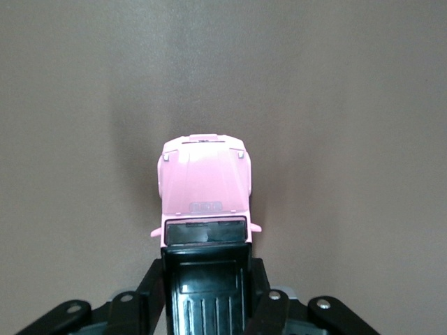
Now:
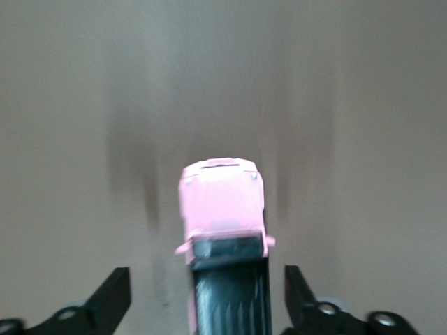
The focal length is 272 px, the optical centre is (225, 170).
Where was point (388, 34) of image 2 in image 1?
[389, 202]
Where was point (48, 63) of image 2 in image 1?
[36, 226]
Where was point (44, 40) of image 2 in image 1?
[32, 204]
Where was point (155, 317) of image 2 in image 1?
out of view
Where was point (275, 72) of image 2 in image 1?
[270, 238]
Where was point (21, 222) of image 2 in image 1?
out of view
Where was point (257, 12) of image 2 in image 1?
[255, 180]
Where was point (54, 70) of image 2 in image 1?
[41, 232]
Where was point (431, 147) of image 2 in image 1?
[426, 310]
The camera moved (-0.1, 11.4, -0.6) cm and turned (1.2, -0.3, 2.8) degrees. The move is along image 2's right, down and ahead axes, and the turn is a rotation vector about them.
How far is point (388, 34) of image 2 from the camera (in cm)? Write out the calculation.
Match in image 1: (389, 202)
Lens distortion: small
With the camera's turn undone = (389, 202) rotated by (-1.2, 0.3, -2.8) degrees = (393, 200)
Disparity in y = 200 - 34 = 166 px
Pixels from centre = 200 - 170 = 30 px
Depth = (focal length * move down - pixels from centre * move ahead) / disparity = (272 * 11.4 - 30 * (-0.6)) / 166 = (3100.8 - (-18)) / 166 = 3118.8 / 166 = 18.8 cm
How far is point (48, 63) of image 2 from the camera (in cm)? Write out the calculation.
Match in image 1: (36, 226)
Lens distortion: small
With the camera's turn undone = (36, 226) rotated by (-1.2, 0.3, -2.8) degrees = (40, 241)
Disparity in y = 241 - 63 = 178 px
Pixels from centre = 241 - 170 = 71 px
Depth = (focal length * move down - pixels from centre * move ahead) / disparity = (272 * 11.4 - 71 * (-0.6)) / 178 = (3100.8 - (-42.6)) / 178 = 3143.4 / 178 = 17.7 cm
